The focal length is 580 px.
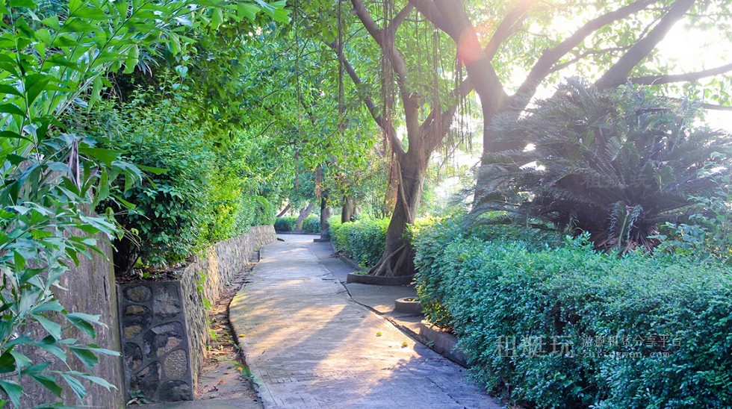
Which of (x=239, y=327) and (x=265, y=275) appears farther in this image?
(x=265, y=275)

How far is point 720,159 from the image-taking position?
20.8 feet

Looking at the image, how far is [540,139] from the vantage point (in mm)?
7375

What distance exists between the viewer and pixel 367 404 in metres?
5.33

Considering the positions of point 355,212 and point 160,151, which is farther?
point 355,212

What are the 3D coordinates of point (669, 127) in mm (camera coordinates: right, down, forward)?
(3569, -900, 6820)

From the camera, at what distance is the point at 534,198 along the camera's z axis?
24.7 ft

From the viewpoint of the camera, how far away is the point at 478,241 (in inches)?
280

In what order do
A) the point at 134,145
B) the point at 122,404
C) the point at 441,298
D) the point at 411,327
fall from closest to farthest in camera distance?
the point at 122,404 → the point at 134,145 → the point at 441,298 → the point at 411,327

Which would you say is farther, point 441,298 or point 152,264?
point 441,298

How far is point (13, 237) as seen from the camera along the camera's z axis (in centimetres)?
162

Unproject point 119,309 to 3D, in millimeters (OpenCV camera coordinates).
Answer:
(-2297, 976, 5398)

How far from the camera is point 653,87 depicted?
1044 cm

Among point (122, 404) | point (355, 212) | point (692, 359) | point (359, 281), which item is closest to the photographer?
point (692, 359)

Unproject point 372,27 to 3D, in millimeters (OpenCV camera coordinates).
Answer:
(123, -3446, 11273)

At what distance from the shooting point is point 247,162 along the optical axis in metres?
19.2

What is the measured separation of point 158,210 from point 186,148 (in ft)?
2.52

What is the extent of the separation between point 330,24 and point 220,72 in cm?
215

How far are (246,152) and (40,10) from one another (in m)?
10.3

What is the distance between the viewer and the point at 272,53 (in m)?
15.4

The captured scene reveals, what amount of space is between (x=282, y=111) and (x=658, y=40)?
29.8 feet

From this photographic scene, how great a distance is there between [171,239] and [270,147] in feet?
40.8

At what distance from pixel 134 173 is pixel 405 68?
11818mm
